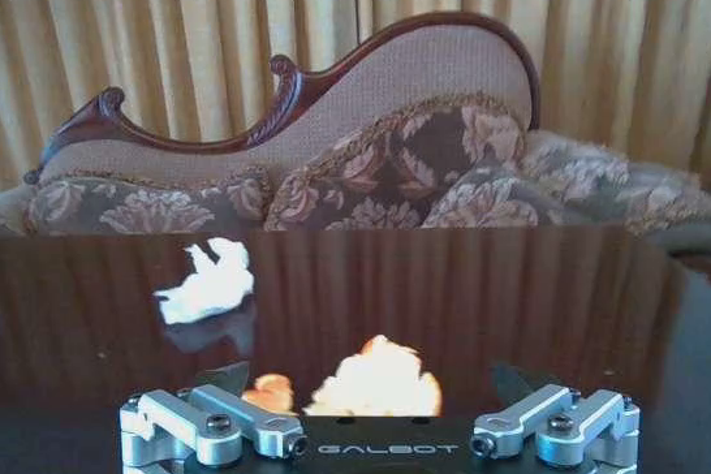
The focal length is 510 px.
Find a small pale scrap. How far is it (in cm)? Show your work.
Position in the image: (211, 291)
Edges: (155, 296), (247, 265)
Apparent span = sqrt((247 - 155)^2 + (296 - 265)^2) = 97 px
Physical span: about 7.2 cm
Distance = focal length * physical span / apparent span = 510 * 7.2 / 97 = 37.9 cm
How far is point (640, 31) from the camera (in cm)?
197.3
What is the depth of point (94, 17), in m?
2.050
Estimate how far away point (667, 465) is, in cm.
23.6
